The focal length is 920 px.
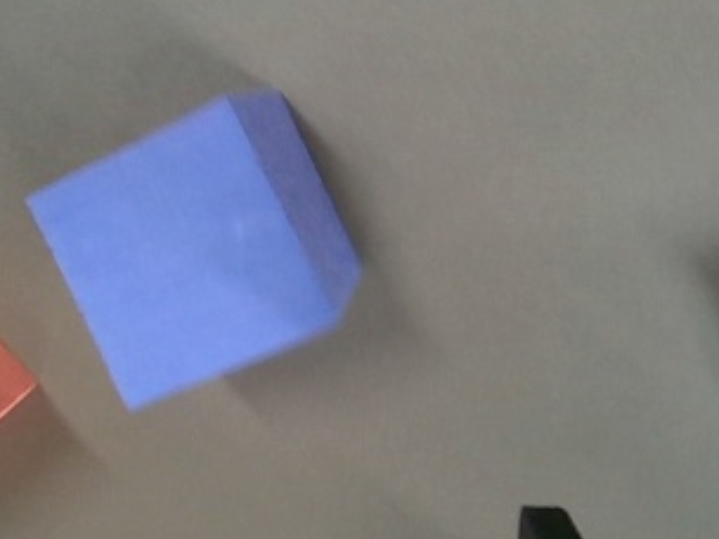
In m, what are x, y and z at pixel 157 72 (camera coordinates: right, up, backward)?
(-0.062, 0.060, -0.273)

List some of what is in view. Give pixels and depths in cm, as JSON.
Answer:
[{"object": "purple cube", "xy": [199, 249], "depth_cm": 22.3}]

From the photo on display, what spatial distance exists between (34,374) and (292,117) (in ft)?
0.401

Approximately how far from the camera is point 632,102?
26.0 cm

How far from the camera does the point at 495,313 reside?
27.8cm

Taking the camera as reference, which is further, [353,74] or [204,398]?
[204,398]

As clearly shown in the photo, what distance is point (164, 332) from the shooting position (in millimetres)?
229

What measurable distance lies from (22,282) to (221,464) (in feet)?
0.288

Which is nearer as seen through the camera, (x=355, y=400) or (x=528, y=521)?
(x=528, y=521)

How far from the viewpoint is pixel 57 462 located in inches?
12.06

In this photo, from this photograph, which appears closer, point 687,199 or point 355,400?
point 687,199

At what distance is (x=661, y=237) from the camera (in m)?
0.268

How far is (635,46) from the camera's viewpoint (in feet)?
0.842

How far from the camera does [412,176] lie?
272 mm

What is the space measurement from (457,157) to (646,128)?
53 mm

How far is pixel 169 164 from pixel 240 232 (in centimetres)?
2.4

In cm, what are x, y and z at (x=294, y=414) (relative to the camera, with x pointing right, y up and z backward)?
(-2.1, -4.6, -29.3)

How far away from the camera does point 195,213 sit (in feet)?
0.726
